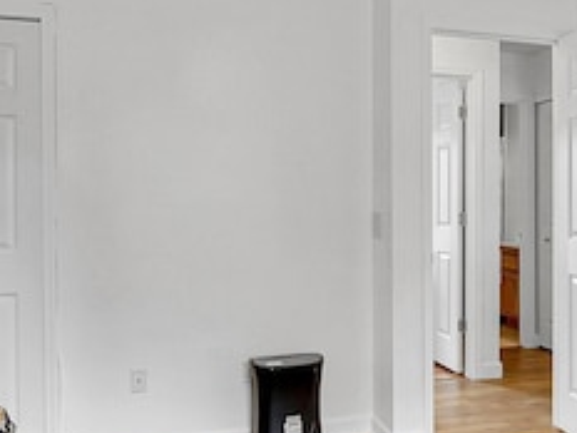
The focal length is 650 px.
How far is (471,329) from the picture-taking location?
14.7 ft

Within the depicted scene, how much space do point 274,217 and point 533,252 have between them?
9.38 feet

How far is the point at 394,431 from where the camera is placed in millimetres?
3161

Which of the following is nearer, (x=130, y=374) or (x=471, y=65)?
(x=130, y=374)

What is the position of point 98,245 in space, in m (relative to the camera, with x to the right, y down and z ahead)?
(-0.86, 0.13, 3.20)

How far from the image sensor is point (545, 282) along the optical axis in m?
5.32

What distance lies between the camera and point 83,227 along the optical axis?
319cm

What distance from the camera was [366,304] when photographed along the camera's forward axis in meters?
3.45

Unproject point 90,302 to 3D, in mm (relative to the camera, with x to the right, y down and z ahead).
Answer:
(-894, 395, 3201)

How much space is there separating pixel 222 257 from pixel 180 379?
62 centimetres

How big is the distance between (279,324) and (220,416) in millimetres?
531

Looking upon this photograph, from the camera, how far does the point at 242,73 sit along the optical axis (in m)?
3.29

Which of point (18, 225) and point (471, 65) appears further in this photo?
point (471, 65)

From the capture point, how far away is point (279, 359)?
3.23 m

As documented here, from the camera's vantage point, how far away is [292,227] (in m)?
3.38

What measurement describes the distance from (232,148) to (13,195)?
101 centimetres

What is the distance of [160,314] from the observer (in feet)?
10.7

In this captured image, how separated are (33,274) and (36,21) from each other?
1158mm

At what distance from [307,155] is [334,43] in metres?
0.60

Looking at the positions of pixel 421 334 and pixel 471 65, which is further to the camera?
pixel 471 65

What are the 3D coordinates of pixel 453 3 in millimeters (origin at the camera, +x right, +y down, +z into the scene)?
(844, -1072, 3179)
